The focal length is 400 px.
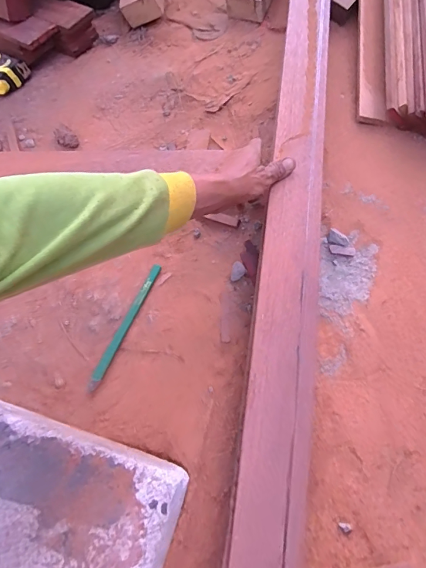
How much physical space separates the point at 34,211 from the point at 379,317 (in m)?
0.395

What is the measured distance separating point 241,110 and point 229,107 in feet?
0.067

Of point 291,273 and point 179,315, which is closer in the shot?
point 291,273

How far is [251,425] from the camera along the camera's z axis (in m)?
0.405

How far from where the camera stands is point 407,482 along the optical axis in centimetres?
42.2

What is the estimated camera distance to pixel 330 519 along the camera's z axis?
0.425m

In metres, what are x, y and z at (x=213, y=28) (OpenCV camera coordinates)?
(0.001, -0.479, 0.691)

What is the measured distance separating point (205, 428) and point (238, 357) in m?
0.085

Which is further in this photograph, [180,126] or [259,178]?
[180,126]

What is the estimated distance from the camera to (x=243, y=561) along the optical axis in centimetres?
37.8

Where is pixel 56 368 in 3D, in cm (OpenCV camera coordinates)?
(-18.5, 9.7, 50.6)

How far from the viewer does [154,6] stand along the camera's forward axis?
67.9 centimetres

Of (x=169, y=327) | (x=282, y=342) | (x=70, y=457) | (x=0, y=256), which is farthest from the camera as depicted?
(x=169, y=327)

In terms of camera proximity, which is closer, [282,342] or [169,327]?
[282,342]

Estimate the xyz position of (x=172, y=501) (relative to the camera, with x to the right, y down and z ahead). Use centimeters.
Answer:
(-3.2, 18.2, 37.0)

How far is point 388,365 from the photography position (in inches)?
18.16

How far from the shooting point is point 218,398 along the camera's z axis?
47.9 cm

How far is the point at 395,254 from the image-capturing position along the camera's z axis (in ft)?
1.672

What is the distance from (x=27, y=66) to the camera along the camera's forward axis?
645 millimetres

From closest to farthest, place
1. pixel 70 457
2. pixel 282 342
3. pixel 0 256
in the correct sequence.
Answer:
pixel 0 256, pixel 70 457, pixel 282 342

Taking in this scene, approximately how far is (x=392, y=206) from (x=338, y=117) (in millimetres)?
170

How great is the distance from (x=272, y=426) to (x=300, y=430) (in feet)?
0.089

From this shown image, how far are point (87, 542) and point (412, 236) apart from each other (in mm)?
480
